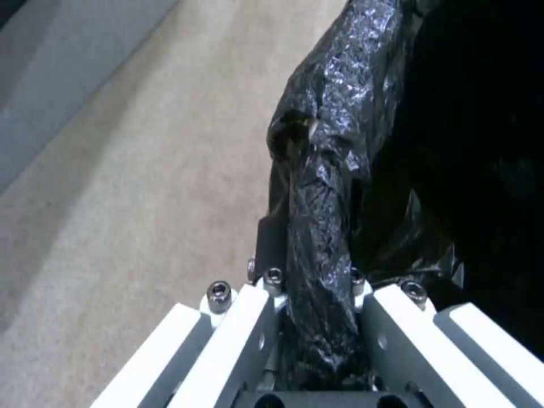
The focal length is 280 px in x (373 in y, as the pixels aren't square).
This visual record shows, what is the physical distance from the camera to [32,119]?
462 mm

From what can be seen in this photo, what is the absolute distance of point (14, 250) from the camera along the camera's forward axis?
0.43 m

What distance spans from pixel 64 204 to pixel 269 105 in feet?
1.30

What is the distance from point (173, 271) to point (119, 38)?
39.1cm

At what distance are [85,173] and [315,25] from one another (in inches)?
22.63

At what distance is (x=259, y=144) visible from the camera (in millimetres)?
544

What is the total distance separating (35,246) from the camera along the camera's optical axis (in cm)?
43.6

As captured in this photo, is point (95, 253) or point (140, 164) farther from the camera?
point (140, 164)

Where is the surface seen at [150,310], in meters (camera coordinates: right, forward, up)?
(-0.186, 0.414, -0.116)

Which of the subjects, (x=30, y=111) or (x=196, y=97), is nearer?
(x=30, y=111)

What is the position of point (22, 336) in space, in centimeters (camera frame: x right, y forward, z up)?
(-35.5, 38.7, -13.7)

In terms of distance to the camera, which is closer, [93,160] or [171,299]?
[171,299]

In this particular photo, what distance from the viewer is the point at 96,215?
1.522ft

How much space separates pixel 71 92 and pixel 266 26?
436mm

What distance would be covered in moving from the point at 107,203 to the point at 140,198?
0.182ft

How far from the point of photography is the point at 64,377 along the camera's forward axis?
1.225 feet

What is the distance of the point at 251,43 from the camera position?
657 mm

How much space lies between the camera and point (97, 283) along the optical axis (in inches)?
16.64

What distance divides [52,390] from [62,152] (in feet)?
1.01

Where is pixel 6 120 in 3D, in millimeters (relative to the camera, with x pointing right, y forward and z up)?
(-415, 426, 100)

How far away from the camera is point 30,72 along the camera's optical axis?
434 mm
